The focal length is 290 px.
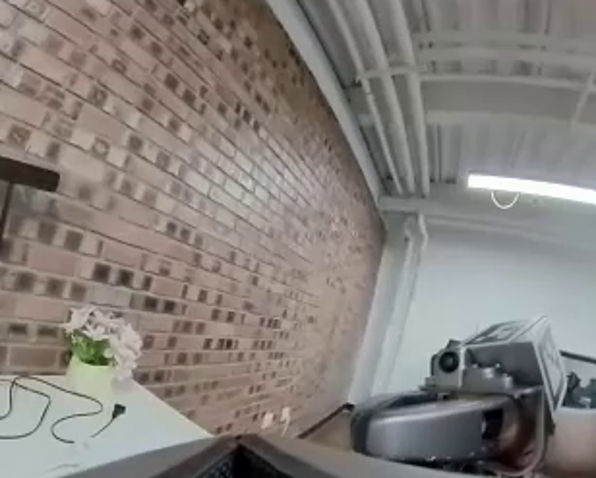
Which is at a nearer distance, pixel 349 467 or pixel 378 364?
pixel 349 467

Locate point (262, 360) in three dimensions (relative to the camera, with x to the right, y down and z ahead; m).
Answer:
(-0.170, 0.629, 1.413)

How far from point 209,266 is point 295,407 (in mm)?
1447

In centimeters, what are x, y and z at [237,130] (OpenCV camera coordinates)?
(-22.2, -42.2, 109.5)

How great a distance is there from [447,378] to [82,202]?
77.4 centimetres

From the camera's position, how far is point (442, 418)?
125 millimetres

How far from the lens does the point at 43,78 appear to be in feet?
1.563

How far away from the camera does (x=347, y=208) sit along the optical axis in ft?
7.555

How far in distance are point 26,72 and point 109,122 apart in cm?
23.8

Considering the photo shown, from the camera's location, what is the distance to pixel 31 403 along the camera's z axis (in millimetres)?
360

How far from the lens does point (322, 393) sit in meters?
2.384

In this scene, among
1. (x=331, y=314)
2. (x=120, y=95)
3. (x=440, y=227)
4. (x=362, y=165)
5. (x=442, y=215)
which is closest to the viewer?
(x=120, y=95)

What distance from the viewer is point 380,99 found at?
195.0 cm

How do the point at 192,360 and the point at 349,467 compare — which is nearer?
the point at 349,467

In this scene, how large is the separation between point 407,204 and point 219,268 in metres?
2.453

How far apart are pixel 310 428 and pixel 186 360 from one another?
74.99 inches

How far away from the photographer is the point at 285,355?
163.8 centimetres

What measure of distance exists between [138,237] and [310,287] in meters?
1.261

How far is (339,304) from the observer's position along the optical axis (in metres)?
2.415

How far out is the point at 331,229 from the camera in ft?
6.762

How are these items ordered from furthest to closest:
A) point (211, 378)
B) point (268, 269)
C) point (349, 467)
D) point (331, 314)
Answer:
point (331, 314) → point (268, 269) → point (211, 378) → point (349, 467)

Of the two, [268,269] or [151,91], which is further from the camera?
[268,269]

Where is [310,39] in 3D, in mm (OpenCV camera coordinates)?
(106, -1116, 1533)
